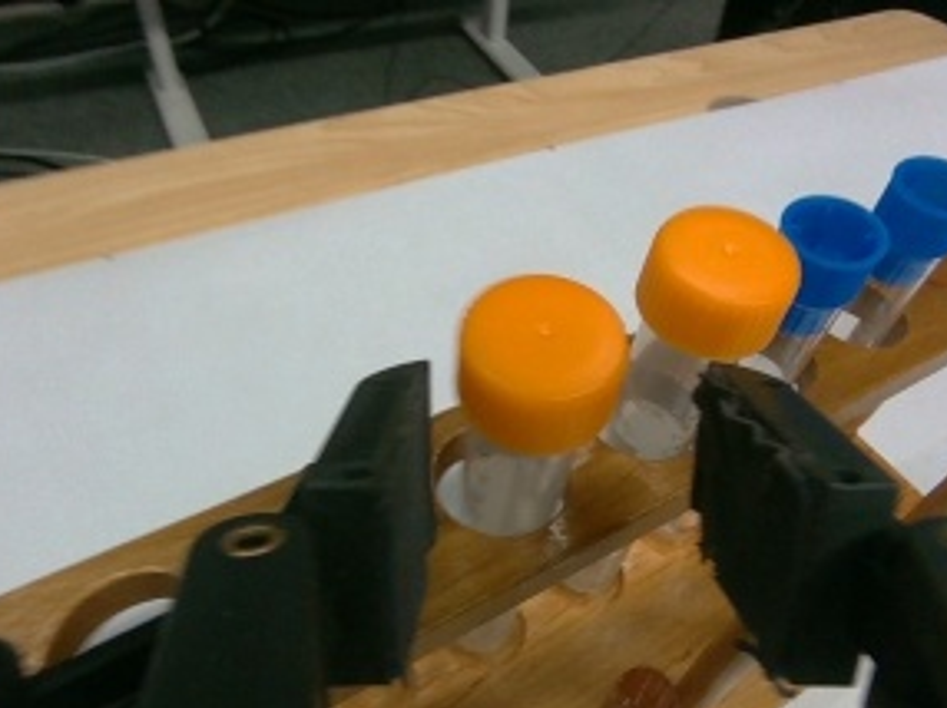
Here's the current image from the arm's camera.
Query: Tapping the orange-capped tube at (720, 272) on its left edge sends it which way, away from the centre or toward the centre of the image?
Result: away from the centre
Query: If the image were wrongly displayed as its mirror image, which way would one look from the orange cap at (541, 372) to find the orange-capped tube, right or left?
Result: left
